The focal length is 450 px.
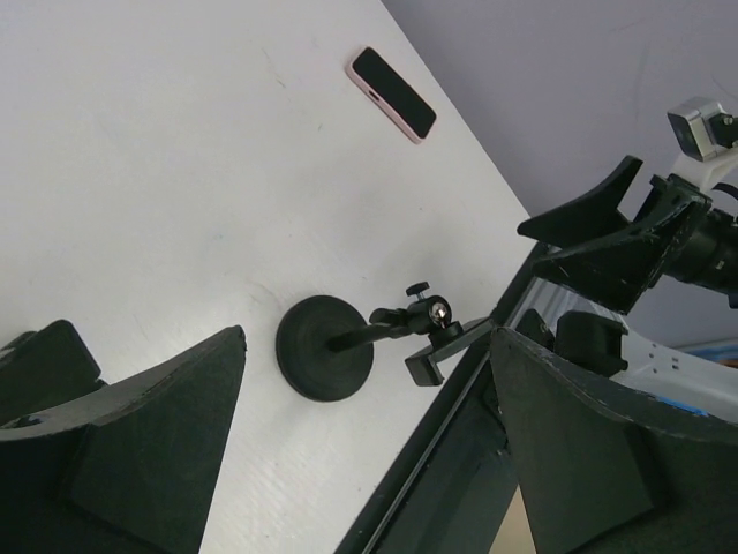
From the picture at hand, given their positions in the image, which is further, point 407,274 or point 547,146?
point 547,146

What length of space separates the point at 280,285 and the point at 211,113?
197 mm

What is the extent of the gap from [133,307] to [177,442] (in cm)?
32.4

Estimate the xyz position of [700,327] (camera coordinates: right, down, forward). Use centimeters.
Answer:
(58.7, 7.7, 79.7)

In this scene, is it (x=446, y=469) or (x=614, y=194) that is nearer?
(x=614, y=194)

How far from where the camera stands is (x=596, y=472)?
80mm

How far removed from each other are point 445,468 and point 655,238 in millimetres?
340

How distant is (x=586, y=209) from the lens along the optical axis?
427 mm

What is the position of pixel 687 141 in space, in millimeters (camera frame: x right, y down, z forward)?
(241, -109, 340)

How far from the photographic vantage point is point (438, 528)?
0.497 m

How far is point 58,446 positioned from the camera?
0.205 ft

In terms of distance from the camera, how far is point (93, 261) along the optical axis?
37.3cm

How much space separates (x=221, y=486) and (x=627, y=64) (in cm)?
72.9

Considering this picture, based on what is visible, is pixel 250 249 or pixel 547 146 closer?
pixel 250 249

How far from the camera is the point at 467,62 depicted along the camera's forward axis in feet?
2.449

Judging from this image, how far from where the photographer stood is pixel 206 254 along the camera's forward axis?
0.432 metres

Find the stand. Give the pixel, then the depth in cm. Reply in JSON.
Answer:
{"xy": [326, 347], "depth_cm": 46.2}

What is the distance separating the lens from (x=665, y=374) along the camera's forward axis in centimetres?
53.2
